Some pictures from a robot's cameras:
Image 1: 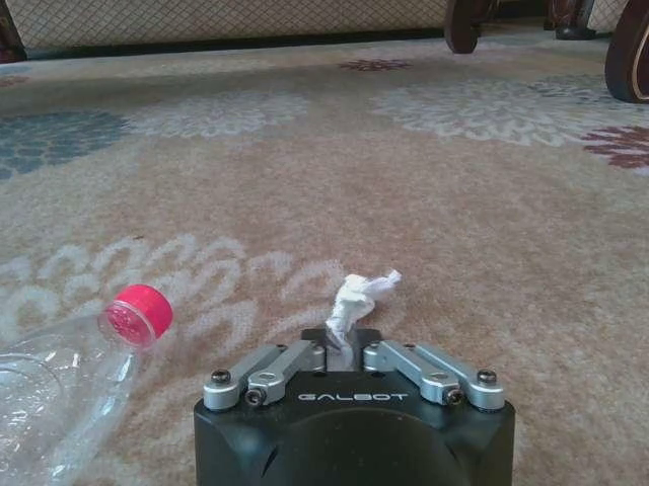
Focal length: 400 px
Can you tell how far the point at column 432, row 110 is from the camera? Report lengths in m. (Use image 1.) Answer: 0.660
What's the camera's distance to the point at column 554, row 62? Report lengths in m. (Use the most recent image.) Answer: 1.027
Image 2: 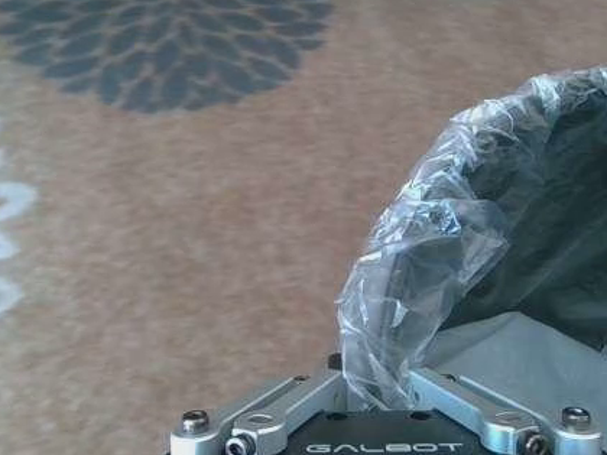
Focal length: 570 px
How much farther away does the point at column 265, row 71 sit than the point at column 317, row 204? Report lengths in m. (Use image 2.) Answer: 0.091
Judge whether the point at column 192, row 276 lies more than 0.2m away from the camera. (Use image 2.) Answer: Yes
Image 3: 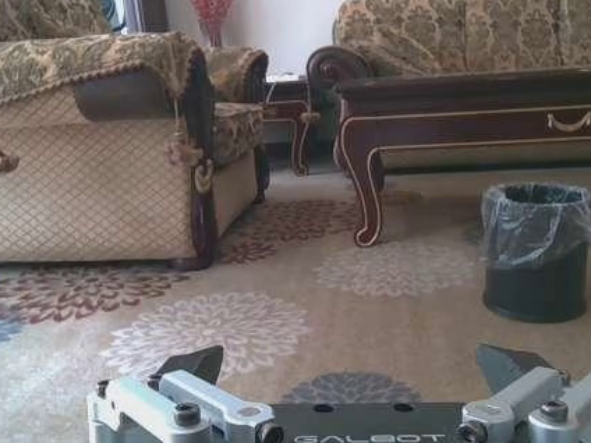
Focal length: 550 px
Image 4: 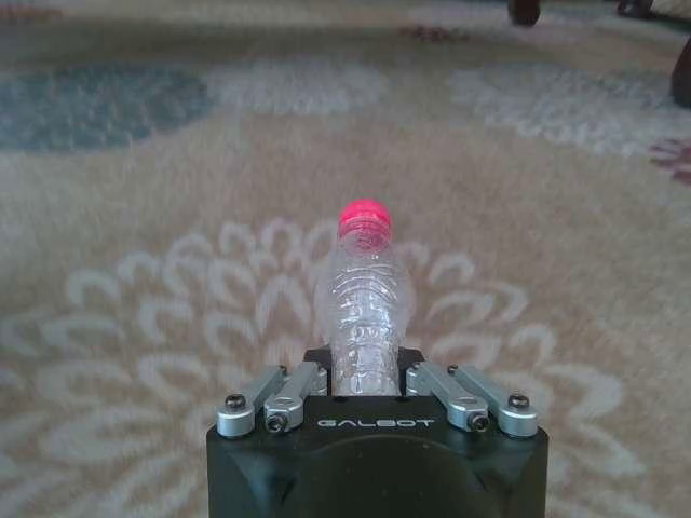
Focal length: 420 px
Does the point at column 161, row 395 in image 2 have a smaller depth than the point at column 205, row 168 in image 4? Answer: Yes
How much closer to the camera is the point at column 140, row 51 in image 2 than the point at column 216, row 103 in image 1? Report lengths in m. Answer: 0.146
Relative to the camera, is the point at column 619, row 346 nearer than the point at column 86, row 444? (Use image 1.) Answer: No
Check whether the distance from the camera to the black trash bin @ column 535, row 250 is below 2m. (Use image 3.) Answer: Yes
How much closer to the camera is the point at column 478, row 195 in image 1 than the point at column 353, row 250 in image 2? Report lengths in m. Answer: 0.121
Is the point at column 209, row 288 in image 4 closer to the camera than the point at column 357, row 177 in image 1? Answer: Yes
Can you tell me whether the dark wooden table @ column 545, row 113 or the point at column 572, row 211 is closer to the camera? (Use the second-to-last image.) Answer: point at column 572, row 211
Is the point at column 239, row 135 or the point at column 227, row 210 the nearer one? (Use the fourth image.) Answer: point at column 227, row 210
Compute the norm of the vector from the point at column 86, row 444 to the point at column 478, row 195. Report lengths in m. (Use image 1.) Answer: 0.361
